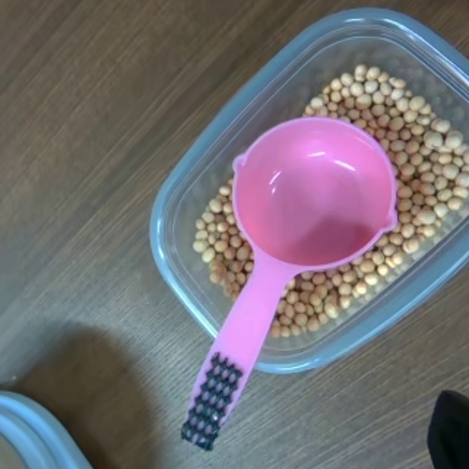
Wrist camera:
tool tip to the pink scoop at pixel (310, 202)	16.1cm.
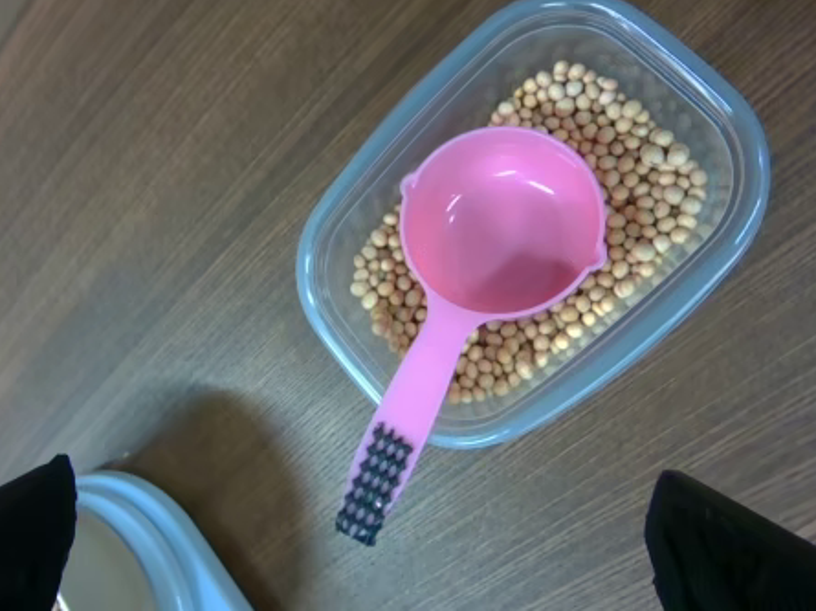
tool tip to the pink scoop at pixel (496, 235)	16.0cm.
